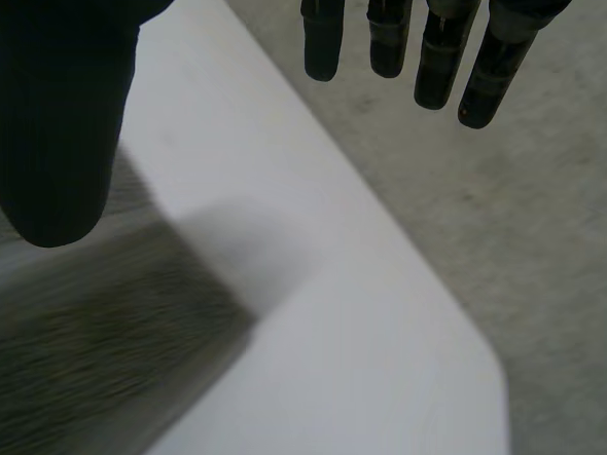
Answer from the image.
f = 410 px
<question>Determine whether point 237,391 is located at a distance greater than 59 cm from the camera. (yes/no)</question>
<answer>no</answer>
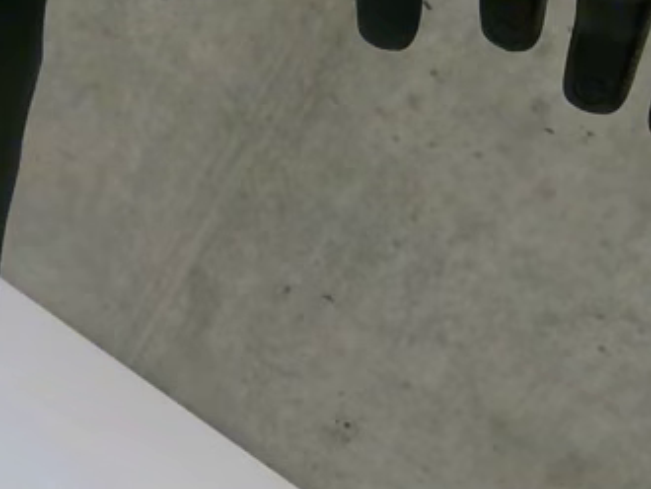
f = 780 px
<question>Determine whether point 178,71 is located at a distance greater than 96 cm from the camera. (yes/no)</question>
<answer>no</answer>
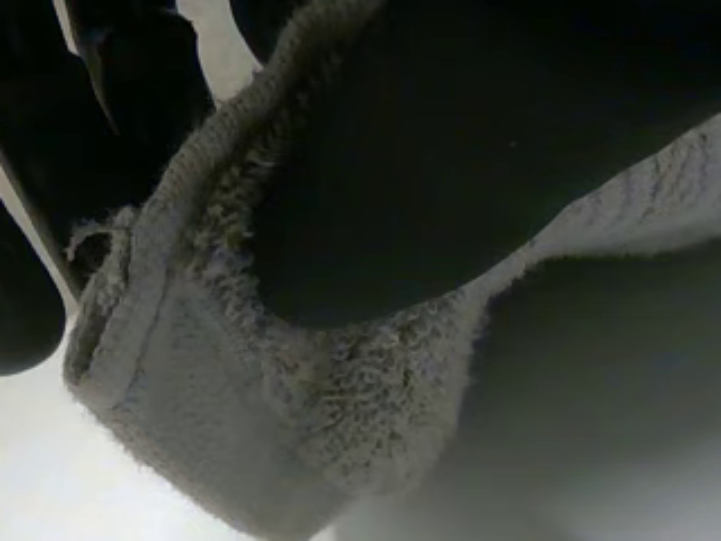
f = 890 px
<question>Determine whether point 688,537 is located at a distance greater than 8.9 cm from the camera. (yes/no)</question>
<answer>yes</answer>
